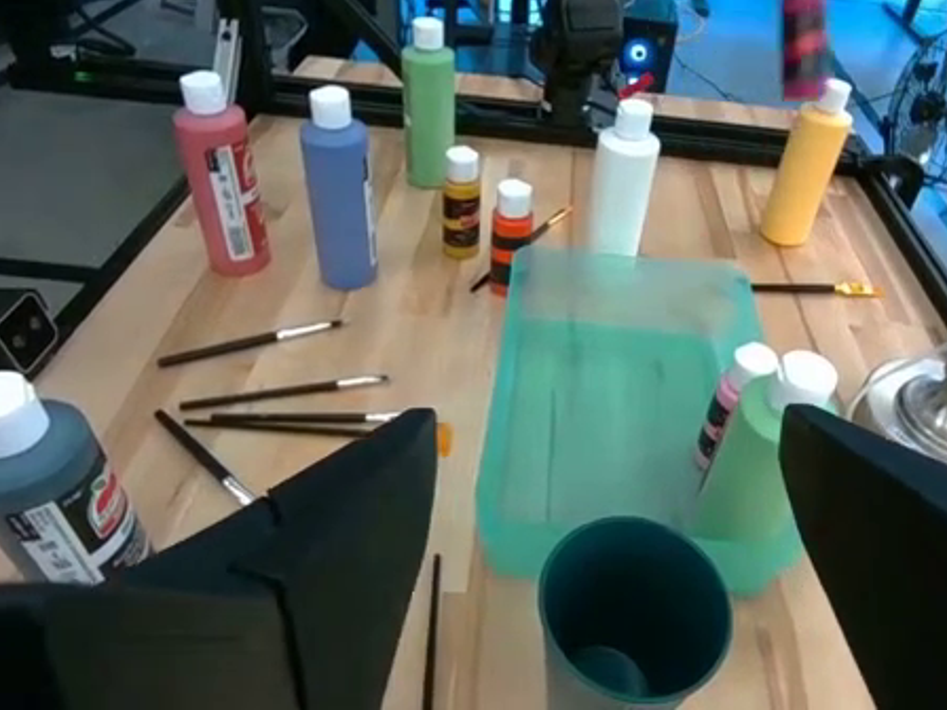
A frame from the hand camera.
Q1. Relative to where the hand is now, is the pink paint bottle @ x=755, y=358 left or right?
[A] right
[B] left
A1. [A]

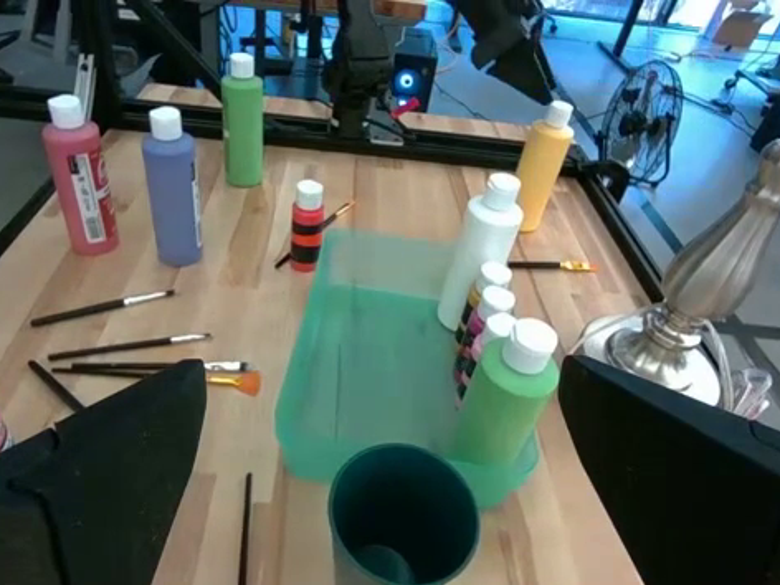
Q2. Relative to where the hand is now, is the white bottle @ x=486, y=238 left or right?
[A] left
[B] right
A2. [B]

